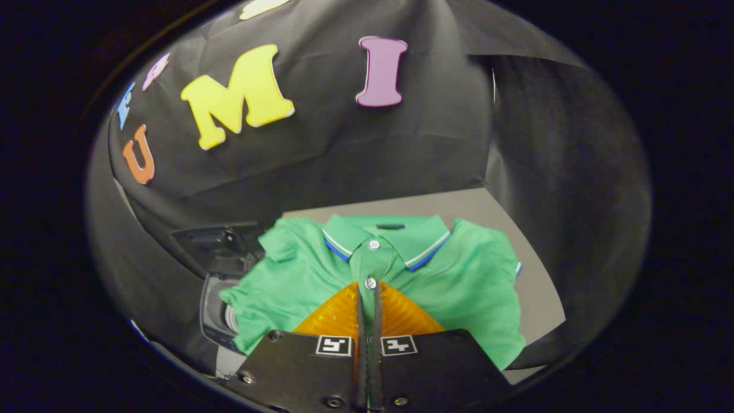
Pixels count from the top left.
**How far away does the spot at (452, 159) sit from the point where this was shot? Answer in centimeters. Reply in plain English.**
The spot at (452, 159) sits 58.8 centimeters from the camera.

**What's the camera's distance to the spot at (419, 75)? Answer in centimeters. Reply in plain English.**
Measured from the camera, the spot at (419, 75) is 42.1 centimeters away.

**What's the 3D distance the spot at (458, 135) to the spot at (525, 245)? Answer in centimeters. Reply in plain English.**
The actual distance between the spot at (458, 135) and the spot at (525, 245) is close to 47.8 centimeters.

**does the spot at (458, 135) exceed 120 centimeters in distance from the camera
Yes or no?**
no

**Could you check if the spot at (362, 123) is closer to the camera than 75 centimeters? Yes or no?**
yes

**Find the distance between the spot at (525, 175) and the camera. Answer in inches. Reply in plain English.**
The z-distance from the camera to the spot at (525, 175) is 16.5 inches.

